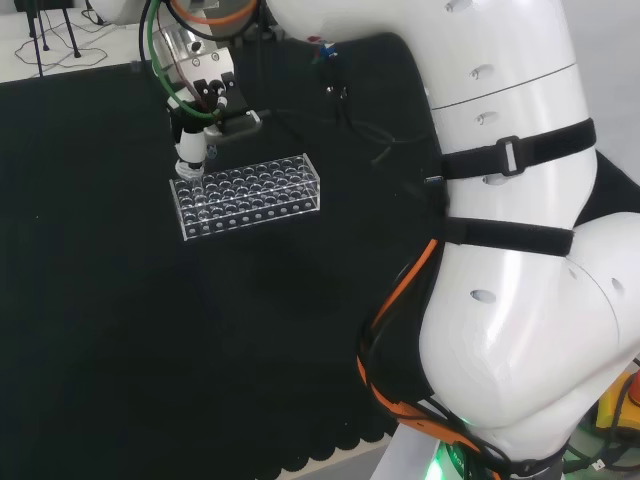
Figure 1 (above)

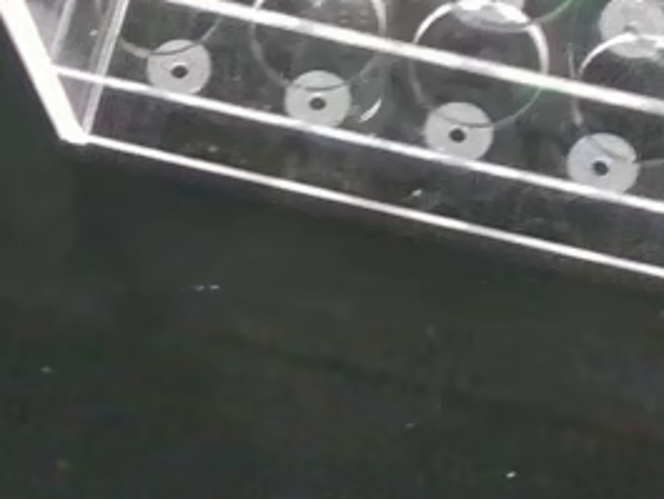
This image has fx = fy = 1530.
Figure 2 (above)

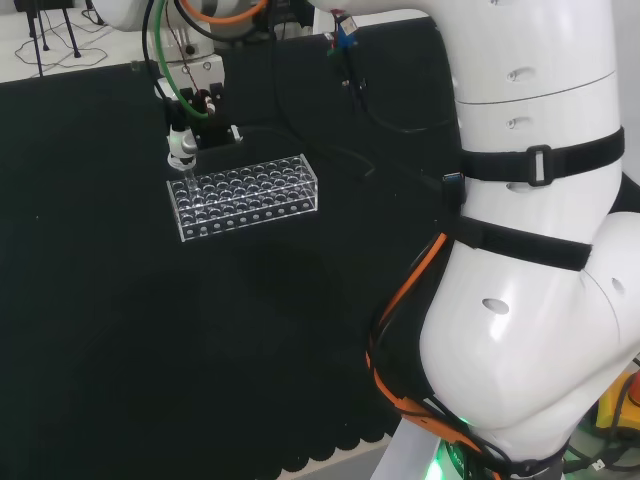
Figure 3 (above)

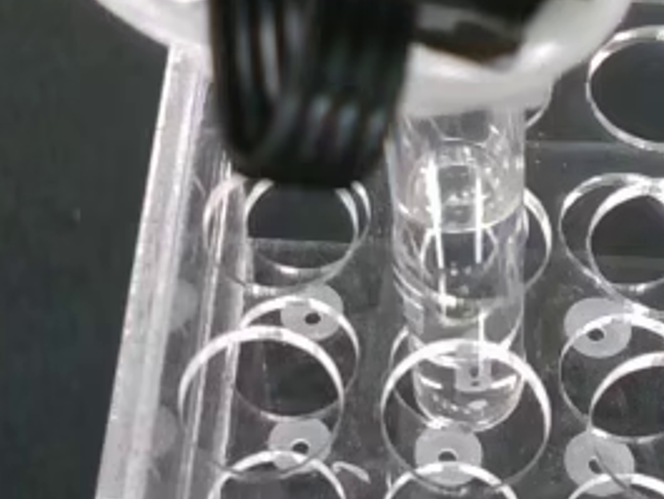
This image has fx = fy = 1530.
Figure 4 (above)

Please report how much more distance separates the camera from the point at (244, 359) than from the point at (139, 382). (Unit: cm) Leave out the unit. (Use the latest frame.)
7.5
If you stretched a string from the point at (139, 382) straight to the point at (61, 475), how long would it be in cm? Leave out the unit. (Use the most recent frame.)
7.4
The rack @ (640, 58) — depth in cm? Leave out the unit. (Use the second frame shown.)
26.2
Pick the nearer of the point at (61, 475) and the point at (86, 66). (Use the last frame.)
point at (61, 475)
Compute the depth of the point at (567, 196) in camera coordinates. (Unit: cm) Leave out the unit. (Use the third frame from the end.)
25.9
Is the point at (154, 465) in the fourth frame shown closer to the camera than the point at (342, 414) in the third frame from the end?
yes
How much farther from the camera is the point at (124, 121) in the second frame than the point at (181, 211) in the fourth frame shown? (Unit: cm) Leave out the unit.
5.7
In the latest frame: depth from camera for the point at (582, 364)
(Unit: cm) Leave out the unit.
25.9
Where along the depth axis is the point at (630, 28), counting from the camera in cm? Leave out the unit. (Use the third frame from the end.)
26.4
